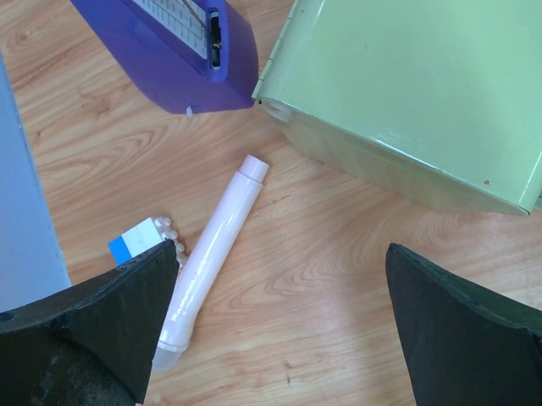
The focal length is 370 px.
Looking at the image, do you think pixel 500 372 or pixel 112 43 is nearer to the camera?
pixel 500 372

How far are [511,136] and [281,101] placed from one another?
110 millimetres

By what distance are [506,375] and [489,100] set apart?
0.142 metres

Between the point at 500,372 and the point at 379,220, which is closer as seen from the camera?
the point at 500,372

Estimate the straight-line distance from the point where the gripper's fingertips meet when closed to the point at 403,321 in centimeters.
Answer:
5.3

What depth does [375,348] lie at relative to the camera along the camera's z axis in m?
0.353

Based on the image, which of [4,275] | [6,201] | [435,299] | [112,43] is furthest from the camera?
[6,201]

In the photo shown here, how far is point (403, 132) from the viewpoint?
0.172 m

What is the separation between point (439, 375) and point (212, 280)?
297 mm

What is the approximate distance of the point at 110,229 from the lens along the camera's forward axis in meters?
0.424

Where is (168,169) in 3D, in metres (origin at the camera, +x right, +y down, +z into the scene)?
(-0.112, -0.037, 0.410)

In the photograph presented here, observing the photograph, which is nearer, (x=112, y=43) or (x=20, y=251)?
(x=112, y=43)

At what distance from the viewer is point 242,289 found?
0.386 m

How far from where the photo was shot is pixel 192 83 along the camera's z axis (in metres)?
0.334

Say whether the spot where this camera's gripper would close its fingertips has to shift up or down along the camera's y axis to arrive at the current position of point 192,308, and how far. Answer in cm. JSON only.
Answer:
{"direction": "down", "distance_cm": 8.6}

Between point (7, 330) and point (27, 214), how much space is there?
45.7cm

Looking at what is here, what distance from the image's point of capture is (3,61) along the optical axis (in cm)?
46.6

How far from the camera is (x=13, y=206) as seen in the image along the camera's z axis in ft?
1.429

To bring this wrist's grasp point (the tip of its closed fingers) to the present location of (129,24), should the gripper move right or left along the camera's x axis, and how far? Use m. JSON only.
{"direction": "left", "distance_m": 0.101}

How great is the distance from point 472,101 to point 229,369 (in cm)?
34.3

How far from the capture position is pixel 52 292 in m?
0.442

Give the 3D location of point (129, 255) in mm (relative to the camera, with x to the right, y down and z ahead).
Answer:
(-145, 55, 382)

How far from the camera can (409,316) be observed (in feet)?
0.391

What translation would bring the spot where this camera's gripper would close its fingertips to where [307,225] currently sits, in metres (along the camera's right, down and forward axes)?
(0.034, 0.004, 0.223)

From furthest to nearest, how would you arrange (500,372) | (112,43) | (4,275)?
(4,275) > (112,43) > (500,372)

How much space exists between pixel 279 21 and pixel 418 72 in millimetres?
259

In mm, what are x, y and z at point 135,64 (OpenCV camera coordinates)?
(-111, -114, 305)
